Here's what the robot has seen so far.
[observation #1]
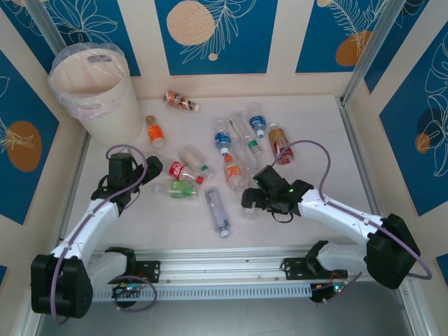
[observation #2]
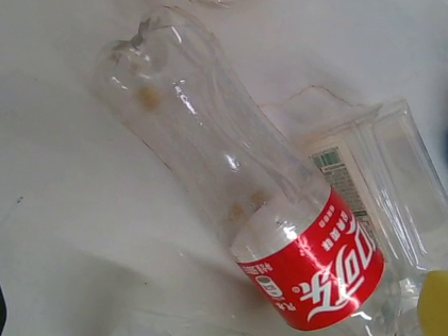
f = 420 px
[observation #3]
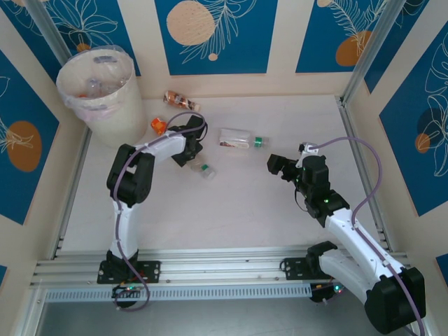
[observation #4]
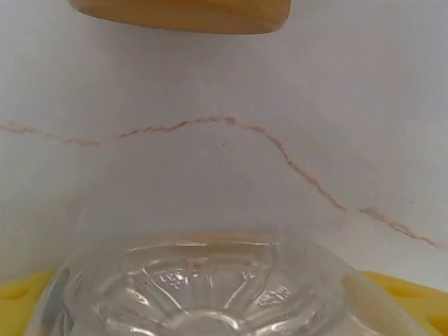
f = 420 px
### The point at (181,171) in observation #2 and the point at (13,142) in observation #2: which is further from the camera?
That would be the point at (181,171) in observation #2.

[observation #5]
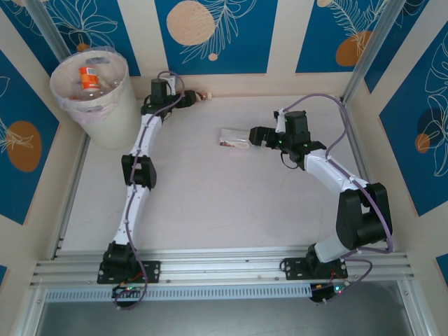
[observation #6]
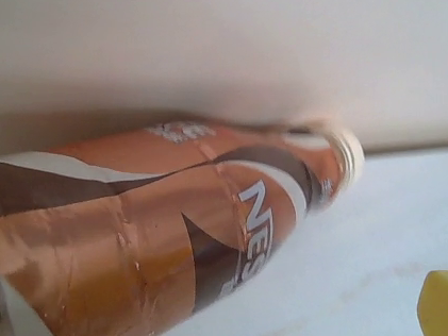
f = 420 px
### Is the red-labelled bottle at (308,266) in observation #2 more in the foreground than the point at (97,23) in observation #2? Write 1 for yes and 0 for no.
1

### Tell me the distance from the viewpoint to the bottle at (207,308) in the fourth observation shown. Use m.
Looks like 0.093 m.

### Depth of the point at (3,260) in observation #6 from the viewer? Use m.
Roughly 0.076 m.

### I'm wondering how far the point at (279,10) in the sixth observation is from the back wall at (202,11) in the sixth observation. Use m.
About 0.022 m.

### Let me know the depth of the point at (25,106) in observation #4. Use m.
Estimated at 0.091 m.

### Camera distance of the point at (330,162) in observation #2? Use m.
Its depth is about 0.252 m.

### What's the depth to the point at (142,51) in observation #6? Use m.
That's 0.108 m.

